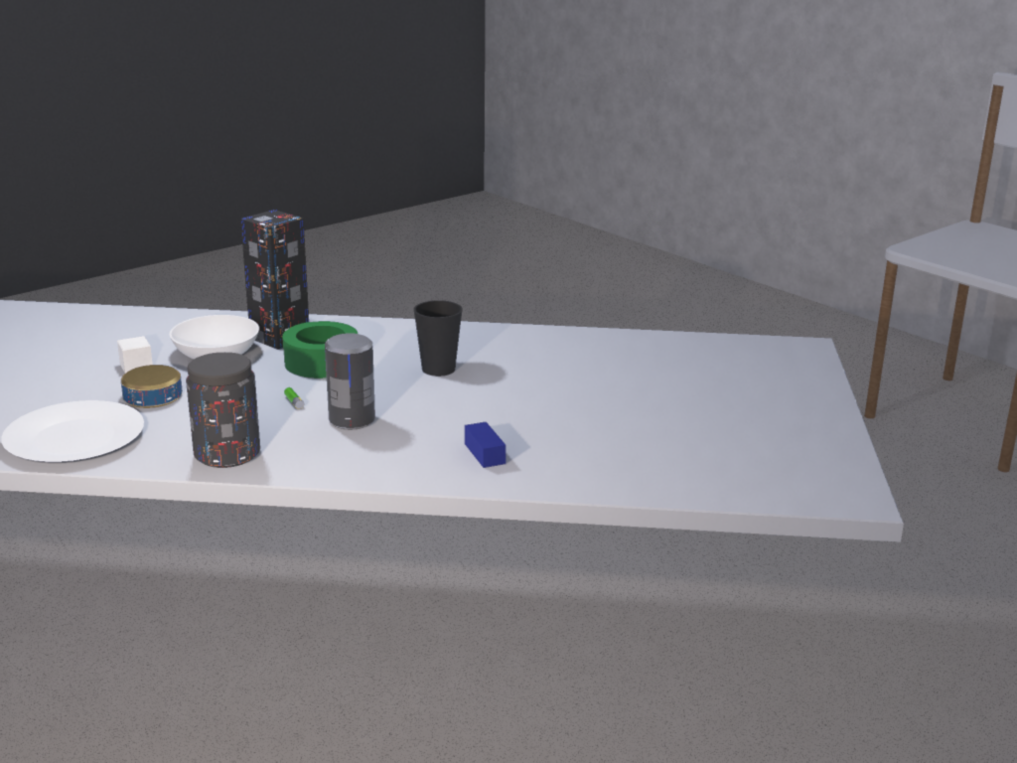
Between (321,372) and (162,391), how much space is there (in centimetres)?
23.9

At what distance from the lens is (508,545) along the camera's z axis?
2.69m

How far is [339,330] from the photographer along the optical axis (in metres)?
1.96

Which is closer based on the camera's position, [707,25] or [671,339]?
[671,339]

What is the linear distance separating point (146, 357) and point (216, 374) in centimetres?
36.8

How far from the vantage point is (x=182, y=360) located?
1958 mm

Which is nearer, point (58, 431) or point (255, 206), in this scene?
point (58, 431)

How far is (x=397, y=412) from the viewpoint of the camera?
1.80m

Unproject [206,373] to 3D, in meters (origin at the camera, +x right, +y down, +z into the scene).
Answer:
(-0.385, -0.011, 1.592)

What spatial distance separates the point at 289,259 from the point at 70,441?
1.504ft

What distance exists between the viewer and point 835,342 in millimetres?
3757

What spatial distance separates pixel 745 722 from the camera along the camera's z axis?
7.128 ft

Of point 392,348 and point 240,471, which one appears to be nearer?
point 240,471

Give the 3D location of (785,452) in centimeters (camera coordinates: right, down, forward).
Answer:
(37.7, 9.7, 170.2)

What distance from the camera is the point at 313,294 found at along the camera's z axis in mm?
4064

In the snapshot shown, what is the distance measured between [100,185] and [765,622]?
2.71m

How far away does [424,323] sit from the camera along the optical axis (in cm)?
187.5
